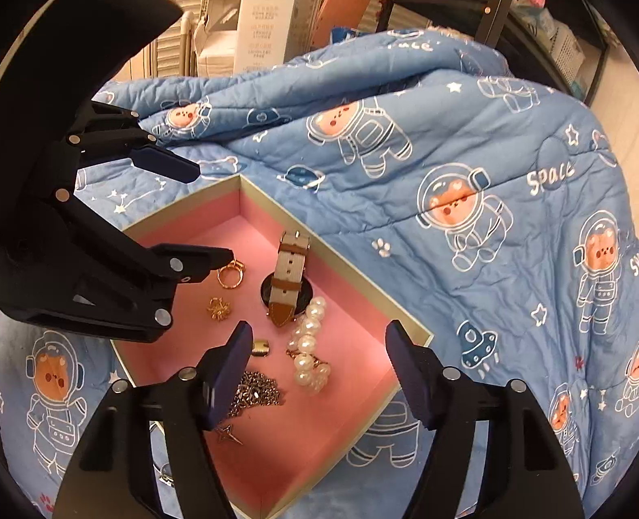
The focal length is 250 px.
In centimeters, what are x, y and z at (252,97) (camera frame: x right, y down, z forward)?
(-7.9, -19.0, 24.1)

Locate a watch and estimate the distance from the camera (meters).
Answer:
(292, 264), 0.145 meters

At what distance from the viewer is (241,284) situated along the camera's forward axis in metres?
0.190

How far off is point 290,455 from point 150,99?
414 millimetres

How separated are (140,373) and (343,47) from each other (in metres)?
0.452

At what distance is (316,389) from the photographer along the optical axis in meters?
0.151

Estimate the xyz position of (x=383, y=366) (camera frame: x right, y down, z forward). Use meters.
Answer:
(0.048, 0.080, 0.171)

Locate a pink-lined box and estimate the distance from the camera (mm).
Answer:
[318,434], 133 mm

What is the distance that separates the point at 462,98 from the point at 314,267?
20.3 cm

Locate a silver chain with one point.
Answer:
(258, 390)

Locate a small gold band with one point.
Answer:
[260, 346]

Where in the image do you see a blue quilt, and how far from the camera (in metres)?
(440, 159), 0.201 metres

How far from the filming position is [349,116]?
218mm

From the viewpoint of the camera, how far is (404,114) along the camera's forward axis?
0.191 metres

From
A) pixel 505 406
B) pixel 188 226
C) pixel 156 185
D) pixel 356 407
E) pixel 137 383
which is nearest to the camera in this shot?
pixel 505 406

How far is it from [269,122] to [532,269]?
346 mm

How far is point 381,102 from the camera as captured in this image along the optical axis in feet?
0.663

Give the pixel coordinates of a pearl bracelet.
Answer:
(308, 345)

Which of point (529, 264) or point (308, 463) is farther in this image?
point (529, 264)

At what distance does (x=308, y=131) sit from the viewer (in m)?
0.242

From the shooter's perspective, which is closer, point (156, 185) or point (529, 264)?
point (529, 264)

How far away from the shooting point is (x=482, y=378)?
0.171 metres

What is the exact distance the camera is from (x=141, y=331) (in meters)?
0.075
